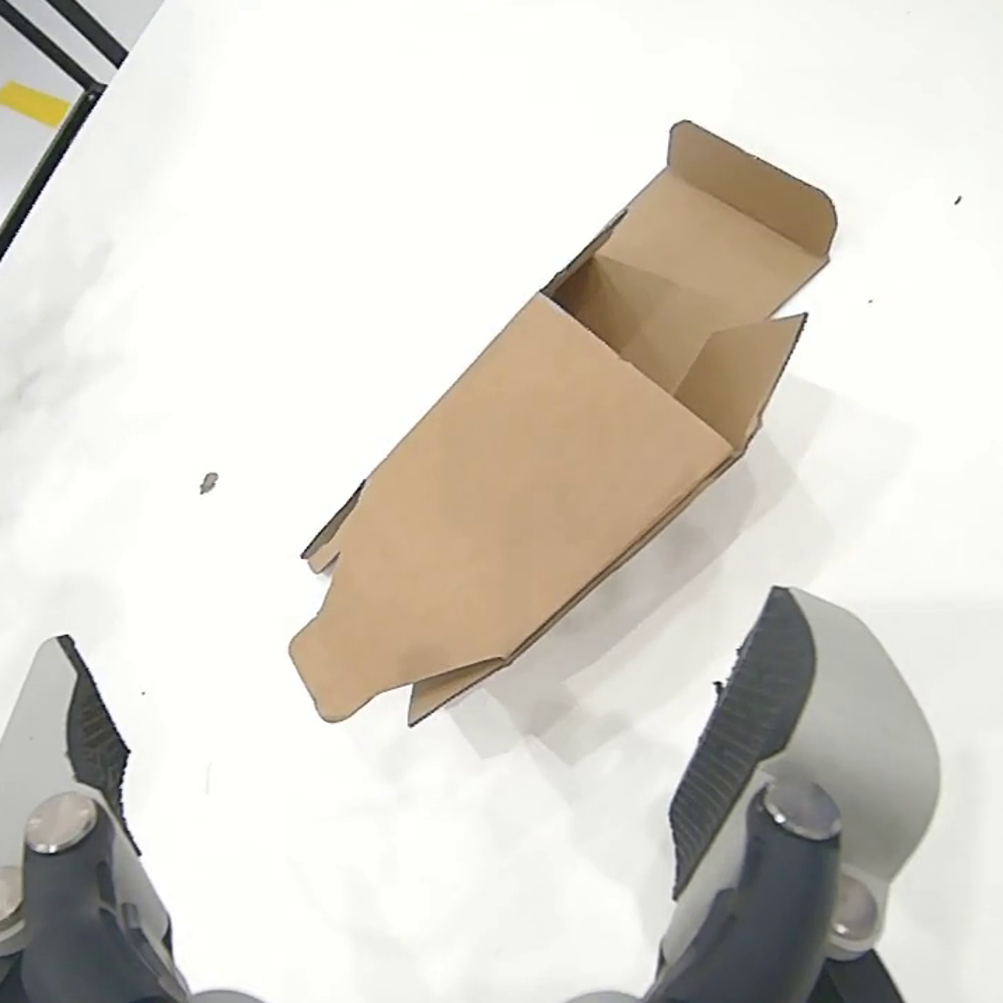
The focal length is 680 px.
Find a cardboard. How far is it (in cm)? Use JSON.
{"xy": [635, 377], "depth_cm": 18.5}
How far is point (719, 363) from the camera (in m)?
0.215
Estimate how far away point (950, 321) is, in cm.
19.9
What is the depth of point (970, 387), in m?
0.193
